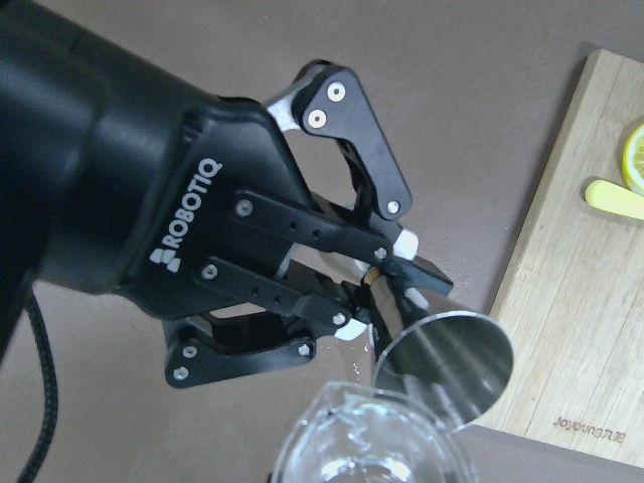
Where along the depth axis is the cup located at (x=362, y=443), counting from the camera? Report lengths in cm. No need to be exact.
about 14 centimetres
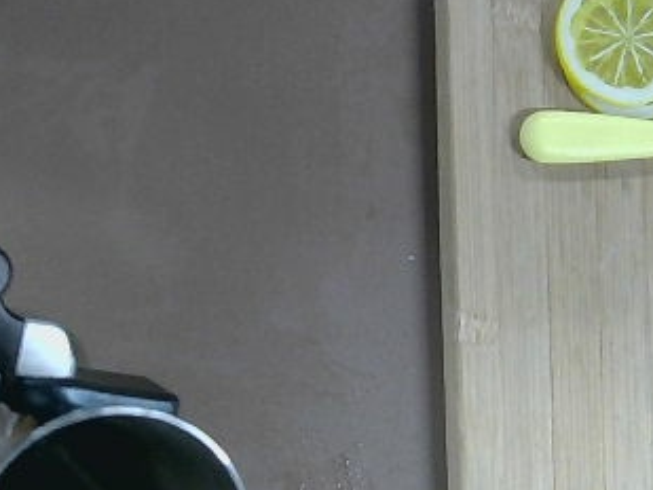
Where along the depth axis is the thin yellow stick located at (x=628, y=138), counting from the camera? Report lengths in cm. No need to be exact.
about 42 centimetres
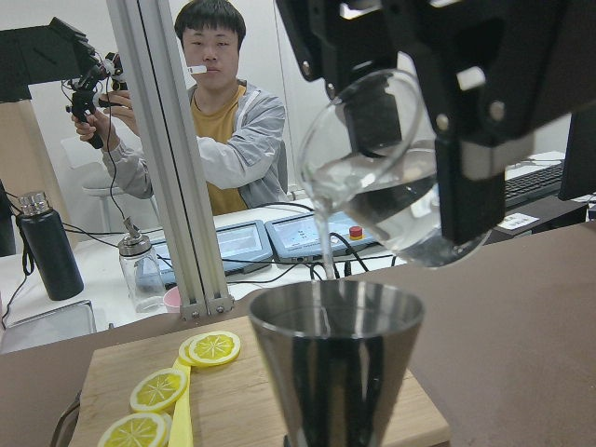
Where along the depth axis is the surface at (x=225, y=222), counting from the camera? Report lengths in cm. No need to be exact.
about 120 centimetres
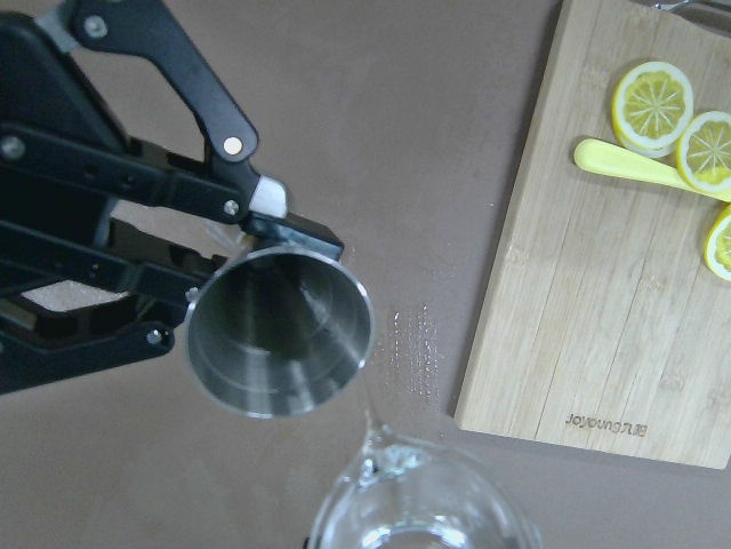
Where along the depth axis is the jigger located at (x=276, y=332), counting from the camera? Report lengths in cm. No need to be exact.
about 21 centimetres
